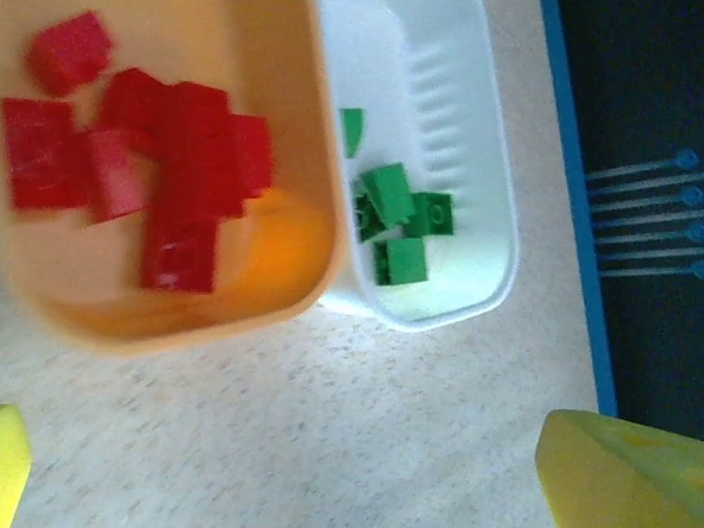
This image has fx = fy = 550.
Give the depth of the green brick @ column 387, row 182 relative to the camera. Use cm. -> 37.1 cm
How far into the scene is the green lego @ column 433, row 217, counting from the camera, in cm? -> 39.7 cm
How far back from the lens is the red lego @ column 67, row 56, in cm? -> 23.4 cm
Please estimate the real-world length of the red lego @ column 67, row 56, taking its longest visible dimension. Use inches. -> 1.5 in
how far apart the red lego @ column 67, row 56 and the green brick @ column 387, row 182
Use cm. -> 22.0 cm
